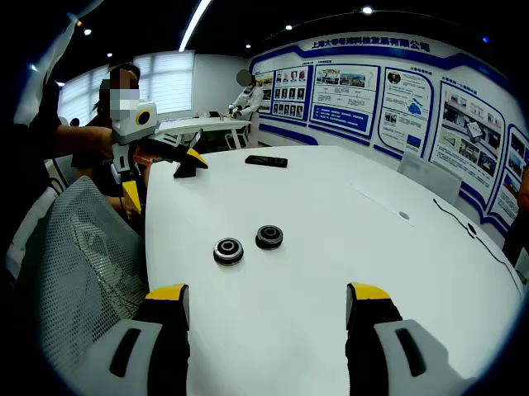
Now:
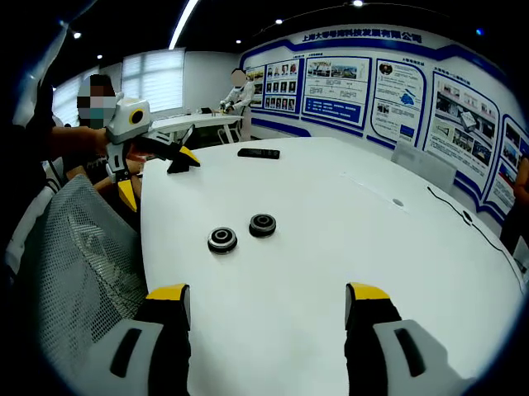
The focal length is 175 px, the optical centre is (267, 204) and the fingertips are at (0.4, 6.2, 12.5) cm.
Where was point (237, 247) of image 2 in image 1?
[243, 258]
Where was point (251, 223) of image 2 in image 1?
[258, 235]
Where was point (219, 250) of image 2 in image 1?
[225, 261]
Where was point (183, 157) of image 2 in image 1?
[191, 159]
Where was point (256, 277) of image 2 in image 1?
[261, 289]
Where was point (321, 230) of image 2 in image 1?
[327, 242]
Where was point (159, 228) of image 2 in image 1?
[164, 233]
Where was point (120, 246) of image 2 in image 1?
[123, 248]
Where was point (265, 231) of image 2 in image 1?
[272, 243]
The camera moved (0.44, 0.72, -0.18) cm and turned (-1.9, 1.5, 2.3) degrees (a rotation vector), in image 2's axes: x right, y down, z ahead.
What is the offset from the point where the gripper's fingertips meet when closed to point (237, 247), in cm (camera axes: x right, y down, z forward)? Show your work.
In image 1: (243, 258)
Lens distortion: small
Corrected for the turn = (243, 258) rotated by (1.9, -1.5, -2.3) degrees = (241, 253)
Parallax in y = 253 - 247 = 6 px, too small to triangulate
Depth: about 25.5 cm
Right of the camera: about -4.6 cm
Down from the camera: about 6.5 cm
From the fingertips = (right, down, depth) - fingertips = (-4.6, 6.5, 25.5) - (0.4, 6.2, 12.5) = (-5.0, 0.3, 13.0) cm
If I closed now, would that point be between the fingertips? no
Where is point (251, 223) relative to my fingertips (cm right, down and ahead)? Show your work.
In image 1: (258, 235)
Lens distortion: small
Corrected for the turn = (258, 235) rotated by (1.9, -1.5, -2.3) degrees = (255, 230)
Parallax in y = 230 - 223 = 7 px, too small to triangulate
Depth: about 27.6 cm
Right of the camera = (x - centre x) * depth / focal length = (251 - 267) * 27.6 / 175 = -2.5 cm
Down from the camera = (y - centre y) * depth / focal length = (223 - 204) * 27.6 / 175 = 3.0 cm
From the fingertips = (right, down, depth) - fingertips = (-2.5, 3.0, 27.6) - (0.4, 6.2, 12.5) = (-2.9, -3.2, 15.1) cm
If I closed now, would that point be between the fingertips? no
